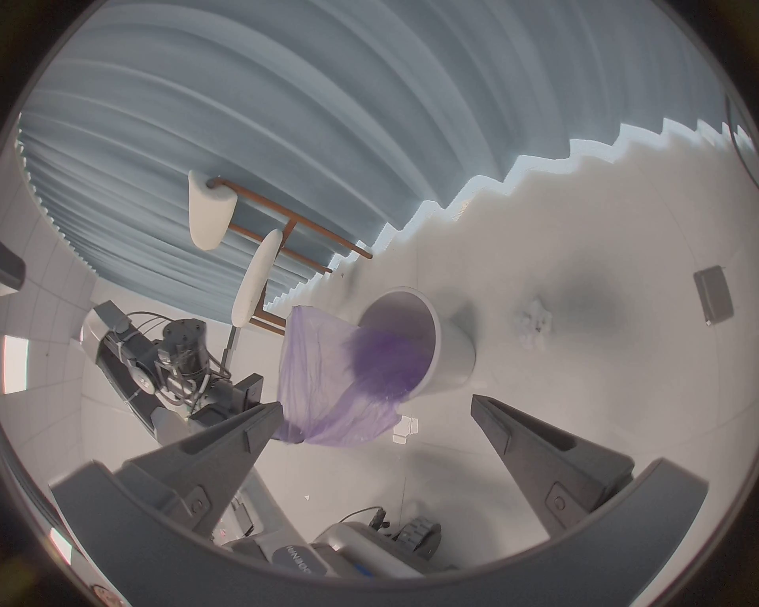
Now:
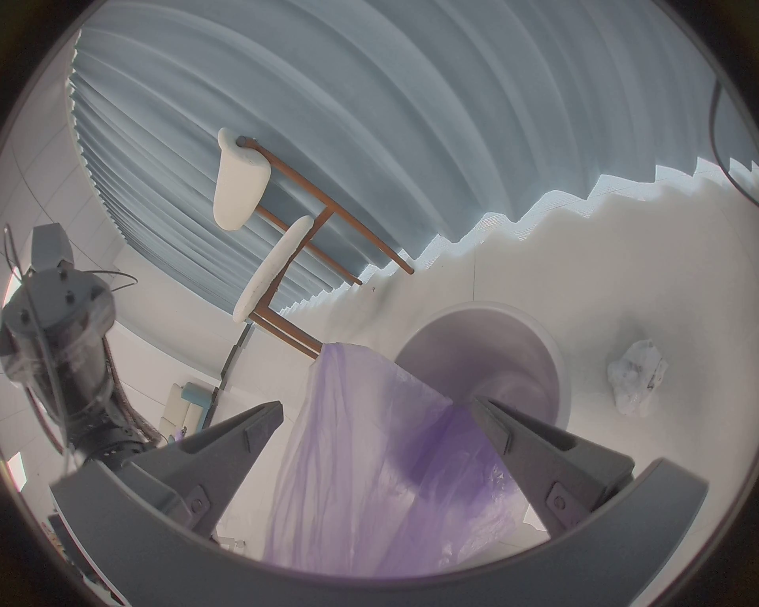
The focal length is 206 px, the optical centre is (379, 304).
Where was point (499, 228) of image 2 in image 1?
[436, 213]
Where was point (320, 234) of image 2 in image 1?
[290, 238]
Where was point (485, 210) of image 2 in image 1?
[422, 199]
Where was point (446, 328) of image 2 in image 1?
[382, 305]
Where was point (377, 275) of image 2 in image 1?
[343, 262]
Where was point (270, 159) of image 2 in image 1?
[235, 189]
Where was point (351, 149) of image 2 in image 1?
[302, 168]
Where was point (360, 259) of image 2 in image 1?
[327, 251]
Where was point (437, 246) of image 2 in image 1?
[387, 233]
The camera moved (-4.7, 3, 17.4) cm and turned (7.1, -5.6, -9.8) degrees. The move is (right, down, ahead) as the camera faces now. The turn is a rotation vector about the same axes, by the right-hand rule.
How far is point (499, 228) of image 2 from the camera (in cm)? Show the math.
Match in image 1: (436, 213)
Lens distortion: too large to triangulate
Depth by eye ≈ 59.6 cm
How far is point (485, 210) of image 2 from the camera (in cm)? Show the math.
Match in image 1: (422, 199)
Lens distortion: too large to triangulate
Depth by eye ≈ 59.8 cm
